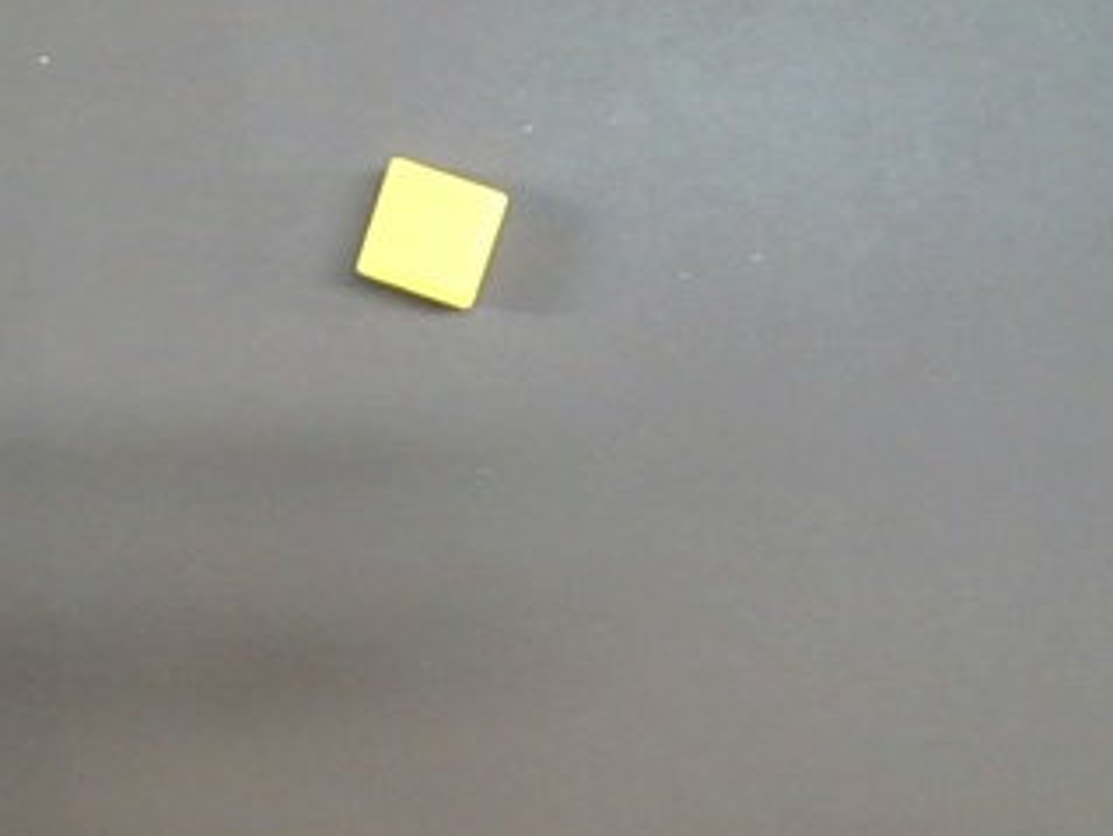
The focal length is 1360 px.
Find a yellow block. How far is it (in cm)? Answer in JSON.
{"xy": [428, 246], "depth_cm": 57.4}
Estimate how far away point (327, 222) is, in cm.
60.1
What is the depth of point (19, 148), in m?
0.602
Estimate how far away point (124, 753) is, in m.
0.654
